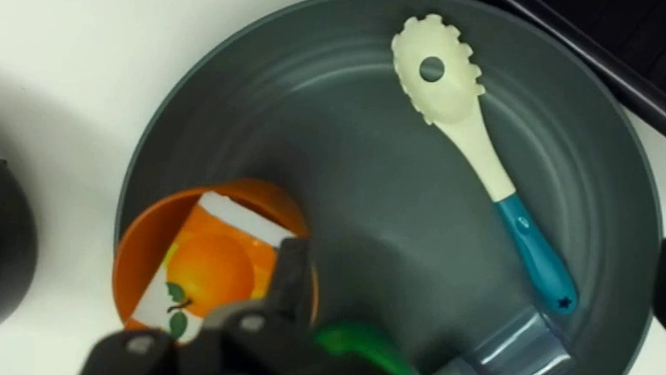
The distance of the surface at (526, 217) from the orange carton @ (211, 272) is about 158 millimeters.
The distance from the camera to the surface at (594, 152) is 293 millimeters.
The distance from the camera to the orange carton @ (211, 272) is 223 millimeters.
